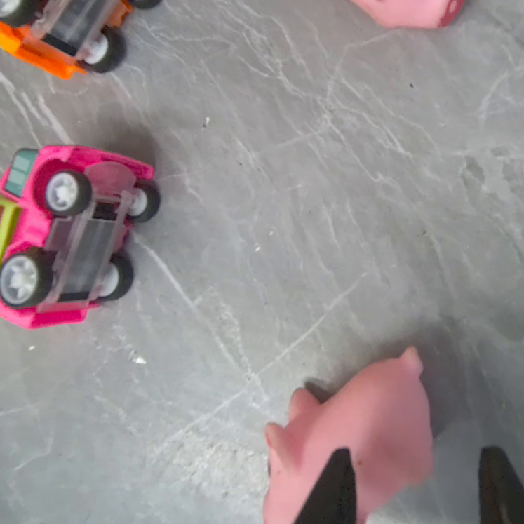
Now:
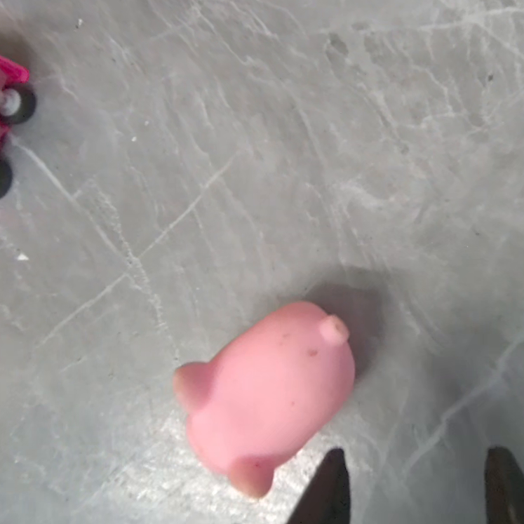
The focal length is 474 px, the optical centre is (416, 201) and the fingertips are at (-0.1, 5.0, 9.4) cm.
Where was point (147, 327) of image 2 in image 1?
[263, 449]
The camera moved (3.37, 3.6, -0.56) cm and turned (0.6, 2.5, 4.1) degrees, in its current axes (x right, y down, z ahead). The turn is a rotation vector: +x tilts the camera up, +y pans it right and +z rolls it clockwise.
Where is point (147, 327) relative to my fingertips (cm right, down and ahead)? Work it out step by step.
In image 1: (263, 449)
Lens distortion: small
Corrected for the turn = (263, 449) rotated by (-0.6, -2.5, -4.1) degrees = (258, 470)
Disparity in y = 470 − 327 = 143 px
Pixels from centre = 470 − 201 = 269 px
Depth = (focal length × move down − pixels from centre × move ahead) / disparity = (474 × 3.6 − 269 × (-0.56)) / 143 = (1706.4 − (-150.64)) / 143 = 1857.04 / 143 = 13.0 cm
Right of the camera ≈ -7.4 cm
Down from the camera ≈ 3.2 cm
From the fingertips = (right, down, depth) − fingertips = (-7.4, 3.2, 13.0) − (-0.1, 5.0, 9.4) = (-7.3, -1.8, 3.6) cm
Would closing now pinch that exact spot? no
